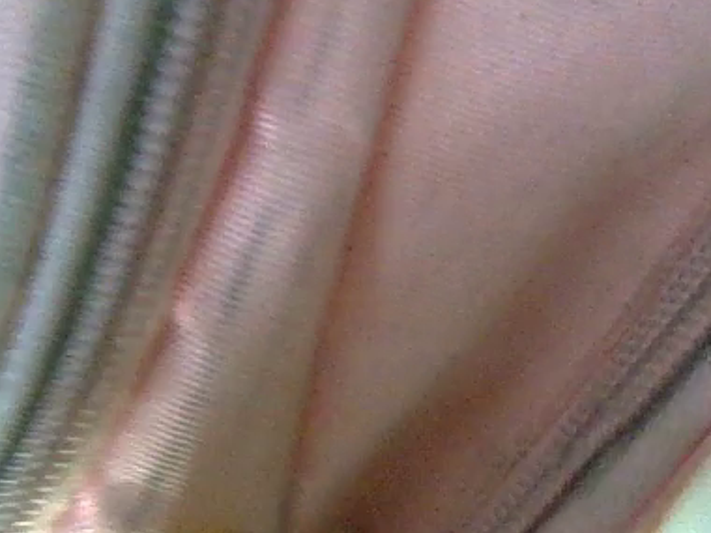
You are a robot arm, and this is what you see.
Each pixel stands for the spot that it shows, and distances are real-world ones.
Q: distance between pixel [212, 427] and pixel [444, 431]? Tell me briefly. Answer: About 2.8 cm apart.
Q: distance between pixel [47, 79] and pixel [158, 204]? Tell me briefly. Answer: About 1.8 cm apart.
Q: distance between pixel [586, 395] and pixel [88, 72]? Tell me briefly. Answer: About 6.6 cm apart.
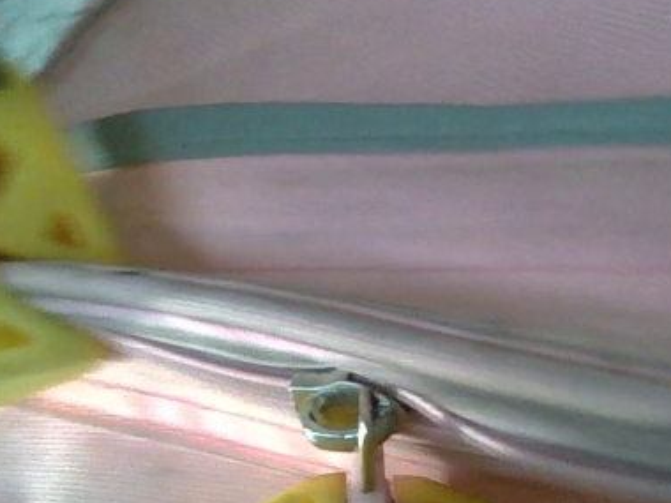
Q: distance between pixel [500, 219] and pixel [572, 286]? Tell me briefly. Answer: About 1.5 cm apart.
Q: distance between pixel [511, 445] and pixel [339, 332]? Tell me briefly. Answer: About 2.6 cm apart.
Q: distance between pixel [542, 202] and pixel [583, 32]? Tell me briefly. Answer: About 3.8 cm apart.
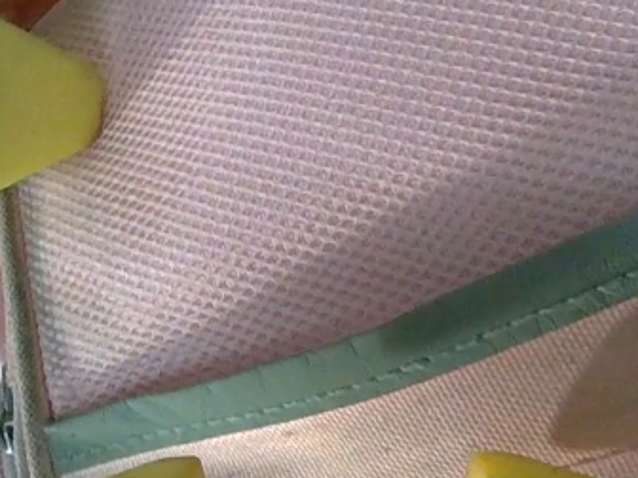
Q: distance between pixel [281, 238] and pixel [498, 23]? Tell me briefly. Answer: About 4.7 cm apart.
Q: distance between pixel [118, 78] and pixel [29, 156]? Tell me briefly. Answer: About 2.2 cm apart.
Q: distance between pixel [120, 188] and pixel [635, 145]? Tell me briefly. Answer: About 8.1 cm apart.
